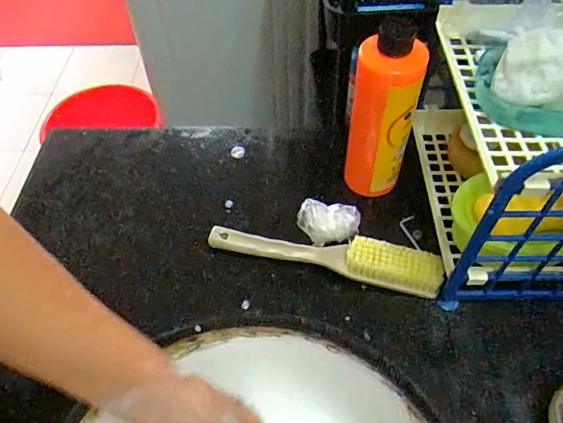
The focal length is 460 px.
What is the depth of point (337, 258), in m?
0.423
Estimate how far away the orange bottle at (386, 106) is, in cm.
43.0
